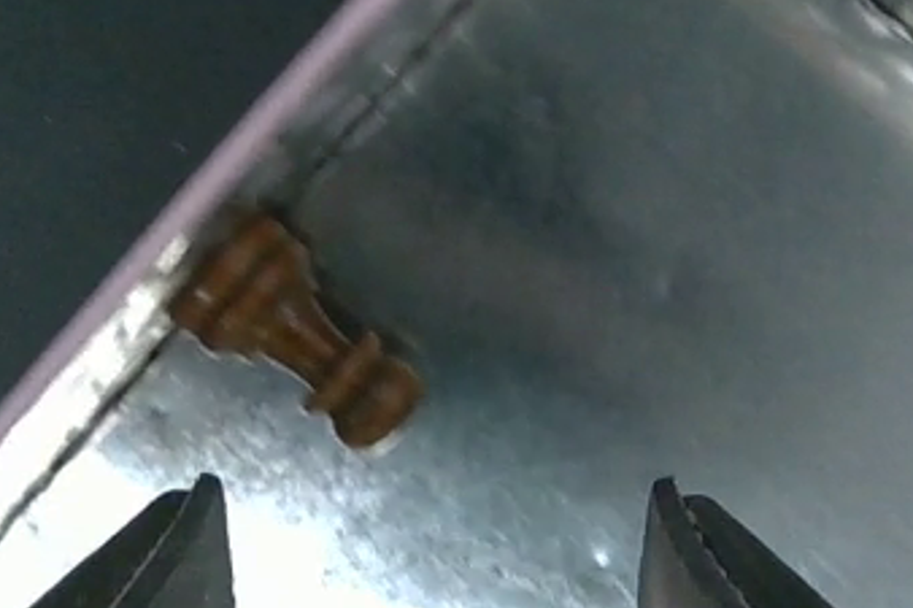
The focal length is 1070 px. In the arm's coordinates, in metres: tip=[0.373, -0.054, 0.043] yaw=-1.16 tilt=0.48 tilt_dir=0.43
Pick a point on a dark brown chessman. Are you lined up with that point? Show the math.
Dark brown chessman: at (247, 301)
Where the gripper would land: (444, 464)
Gap right in the picture ≈ -0.022 m
Gap up in the picture ≈ 0.020 m
Picture right, in the arm's axes = (cos(yaw), sin(yaw)) = (cos(-1.16), sin(-1.16)) = (0.399, -0.917)
Picture up, in the arm's axes = (-sin(yaw), cos(yaw)) = (0.917, 0.399)
Move = gap right × picture right + gap up × picture up = -0.022 × (0.399, -0.917) + 0.020 × (0.917, 0.399) = (0.010, 0.028) m
Goal = tip + move = (0.373, -0.054) + (0.010, 0.028) = (0.383, -0.026) m
Length of the move = √(0.010² + 0.028²) = 0.030 m
Lined up (within 0.02 m)? 0.030 ≥ 0.02, so no
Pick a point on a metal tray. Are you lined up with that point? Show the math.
Metal tray: at (781, 152)
Where the gripper would land: (444, 464)
Gap right in the picture ≈ 0.040 m
Gap up in the picture ≈ 0.038 m
Picture right, in the arm's axes = (cos(yaw), sin(yaw)) = (cos(-1.16), sin(-1.16)) = (0.399, -0.917)
Picture up, in the arm's axes = (-sin(yaw), cos(yaw)) = (0.917, 0.399)
Move = gap right × picture right + gap up × picture up = 0.040 × (0.399, -0.917) + 0.038 × (0.917, 0.399) = (0.051, -0.022) m
Goal = tip + move = (0.373, -0.054) + (0.051, -0.022) = (0.424, -0.076) m
Length of the move = √(0.051² + (-0.022)²) = 0.056 m
Lined up (within 0.02 m)? 0.056 ≥ 0.02, so no
